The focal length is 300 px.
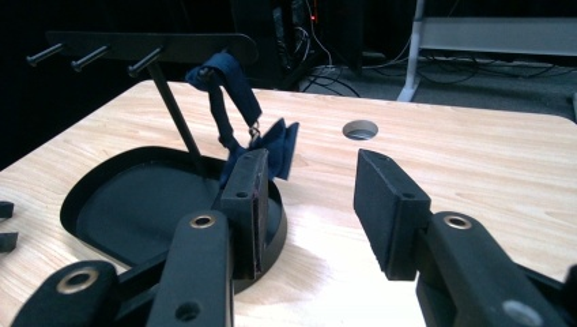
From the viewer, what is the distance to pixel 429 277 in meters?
0.072

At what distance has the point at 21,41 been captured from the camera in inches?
31.98

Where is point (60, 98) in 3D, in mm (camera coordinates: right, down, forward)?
(-705, -204, 911)

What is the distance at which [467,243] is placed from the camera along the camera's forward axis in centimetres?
6.3

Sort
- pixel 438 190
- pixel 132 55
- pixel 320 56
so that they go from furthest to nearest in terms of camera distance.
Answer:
pixel 320 56 → pixel 438 190 → pixel 132 55

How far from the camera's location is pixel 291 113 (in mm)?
480

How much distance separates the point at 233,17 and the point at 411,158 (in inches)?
48.85

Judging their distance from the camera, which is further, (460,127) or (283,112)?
(283,112)

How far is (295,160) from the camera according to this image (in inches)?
15.53

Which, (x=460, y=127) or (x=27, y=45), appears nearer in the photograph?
(x=460, y=127)

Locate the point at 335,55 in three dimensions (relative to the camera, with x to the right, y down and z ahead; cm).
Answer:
(30.7, -69.4, 187.6)

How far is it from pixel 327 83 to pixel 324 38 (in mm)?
303

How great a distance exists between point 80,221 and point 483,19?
159.2 cm

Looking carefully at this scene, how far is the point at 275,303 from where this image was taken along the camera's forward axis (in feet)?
0.847

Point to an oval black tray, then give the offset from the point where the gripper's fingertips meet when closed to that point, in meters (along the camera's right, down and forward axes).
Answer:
(95, 205), offset (-0.265, 0.046, 0.280)

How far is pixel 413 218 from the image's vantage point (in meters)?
0.076

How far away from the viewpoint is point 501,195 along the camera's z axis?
30.1 cm

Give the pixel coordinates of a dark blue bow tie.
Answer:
[275,146]
